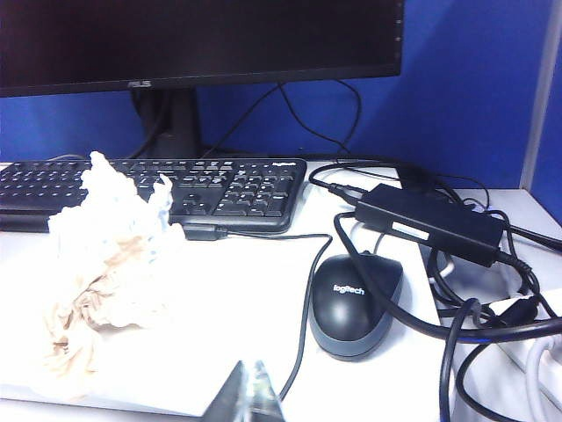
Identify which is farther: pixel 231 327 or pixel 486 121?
pixel 486 121

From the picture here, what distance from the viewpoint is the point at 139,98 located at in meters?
0.544

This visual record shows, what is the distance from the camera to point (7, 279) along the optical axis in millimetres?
370

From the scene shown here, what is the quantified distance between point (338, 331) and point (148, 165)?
386mm

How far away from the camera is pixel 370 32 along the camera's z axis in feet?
1.393

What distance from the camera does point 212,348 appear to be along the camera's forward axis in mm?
272

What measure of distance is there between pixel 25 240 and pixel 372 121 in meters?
0.484

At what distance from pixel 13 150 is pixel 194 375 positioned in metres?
0.670

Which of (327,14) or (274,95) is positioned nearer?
(327,14)

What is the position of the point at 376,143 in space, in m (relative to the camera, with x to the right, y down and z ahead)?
(0.142, -0.104, 0.629)

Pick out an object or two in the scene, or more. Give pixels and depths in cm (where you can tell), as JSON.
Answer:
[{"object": "tan paper ball", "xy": [88, 299]}, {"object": "power adapter", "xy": [430, 223], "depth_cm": 36.2}, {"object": "black mouse", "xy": [355, 304], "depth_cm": 24.7}]

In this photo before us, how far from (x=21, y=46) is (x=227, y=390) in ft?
1.875

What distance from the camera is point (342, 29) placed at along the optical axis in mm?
427

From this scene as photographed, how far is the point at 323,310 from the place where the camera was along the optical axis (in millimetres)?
251

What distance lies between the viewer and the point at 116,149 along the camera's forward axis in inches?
27.04

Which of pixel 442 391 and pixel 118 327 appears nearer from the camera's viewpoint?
pixel 442 391

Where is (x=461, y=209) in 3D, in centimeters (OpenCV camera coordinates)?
(17.1, 0.0, 39.1)

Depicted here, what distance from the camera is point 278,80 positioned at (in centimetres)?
46.4
